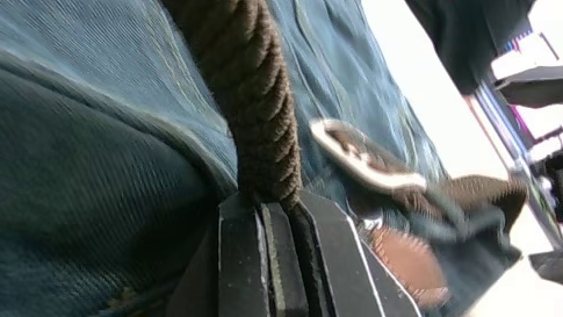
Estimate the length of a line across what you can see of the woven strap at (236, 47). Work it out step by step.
True size: about 1.3 cm
Edge pixels: (198, 67), (276, 28)
Size in pixels = sqrt((276 - 198)^2 + (67 - 28)^2) = 87 px
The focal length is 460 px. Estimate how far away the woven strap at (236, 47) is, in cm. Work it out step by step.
Depth = focal length * true size / size in pixels = 460 * 1.3 / 87 = 6.9 cm
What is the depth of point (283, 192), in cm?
8.5
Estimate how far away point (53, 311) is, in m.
0.074
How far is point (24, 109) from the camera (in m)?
0.077
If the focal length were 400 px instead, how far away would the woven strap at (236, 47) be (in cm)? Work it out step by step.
Depth = focal length * true size / size in pixels = 400 * 1.3 / 87 = 6.0 cm
